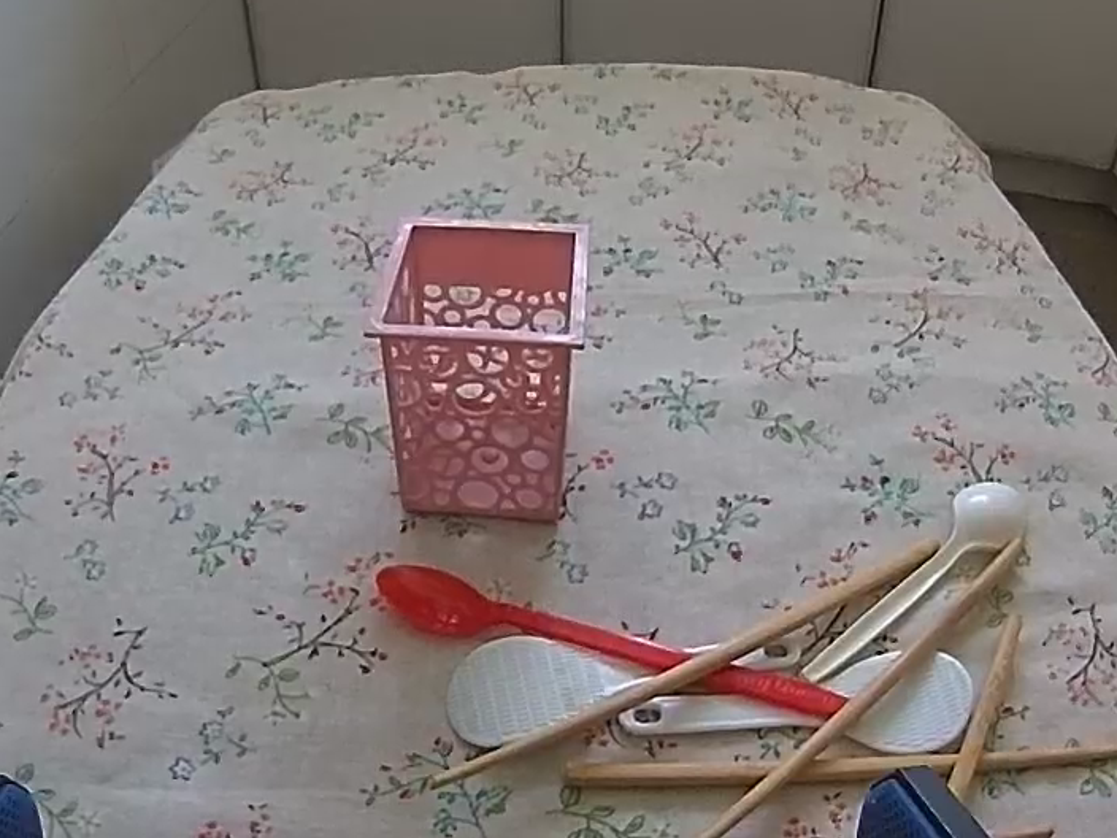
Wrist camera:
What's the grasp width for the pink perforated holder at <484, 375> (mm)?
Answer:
I'd put it at 72 millimetres.
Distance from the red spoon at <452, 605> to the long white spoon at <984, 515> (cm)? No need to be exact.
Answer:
About 24 centimetres.
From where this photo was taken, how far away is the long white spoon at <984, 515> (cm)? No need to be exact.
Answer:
Looks like 40 centimetres.
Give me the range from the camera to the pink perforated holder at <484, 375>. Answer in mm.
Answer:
Somewhere near 361 millimetres.
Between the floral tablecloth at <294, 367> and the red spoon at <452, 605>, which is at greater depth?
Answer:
The more distant is the floral tablecloth.
